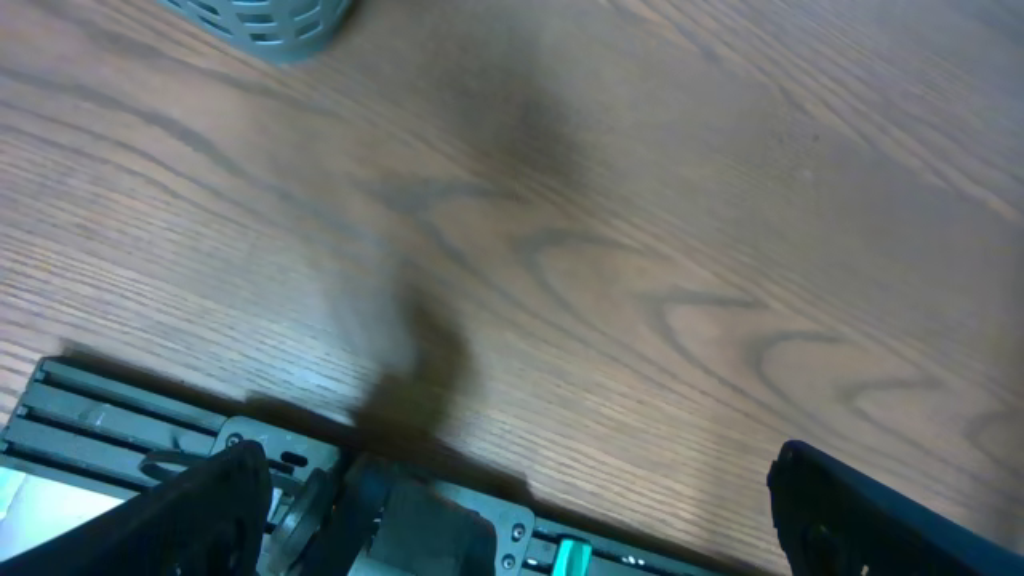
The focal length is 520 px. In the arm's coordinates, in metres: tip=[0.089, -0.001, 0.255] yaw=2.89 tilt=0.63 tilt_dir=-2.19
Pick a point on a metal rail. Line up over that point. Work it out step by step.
Metal rail: pixel (144, 432)
Where the gripper would land: (413, 385)
Offset right in the picture ≈ -0.152 m
Offset up in the picture ≈ -0.027 m
Picture right, in the arm's axes = (cos(yaw), sin(yaw)) = (cos(2.89), sin(2.89)) = (-0.969, 0.249)
Picture up, in the arm's axes = (-sin(yaw), cos(yaw)) = (-0.249, -0.969)
Move = offset right × picture right + offset up × picture up = -0.152 × (-0.969, 0.249) + (-0.027) × (-0.249, -0.969) = (0.154, -0.012) m
New position = tip + move = (0.089, -0.001) + (0.154, -0.012) = (0.243, -0.013) m
Distance to move = √(0.154² + (-0.012)²) = 0.154 m
Already lined up (within 0.02 m)? 0.154 ≥ 0.02, so no
